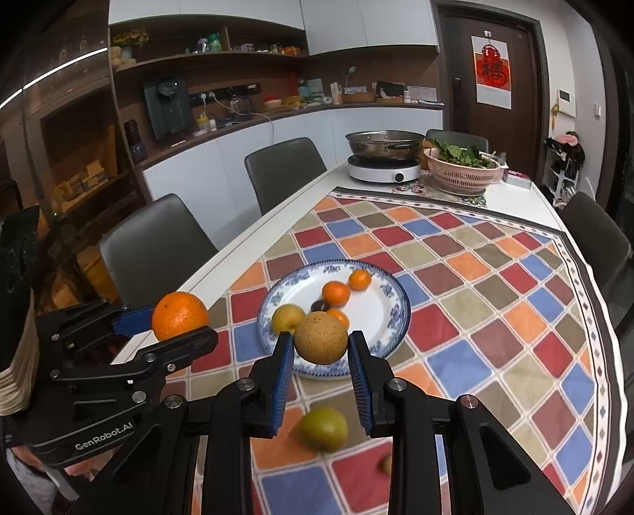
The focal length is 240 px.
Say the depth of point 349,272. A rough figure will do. 40 centimetres
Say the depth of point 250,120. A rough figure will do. 106 centimetres
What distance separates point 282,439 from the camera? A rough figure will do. 22 centimetres
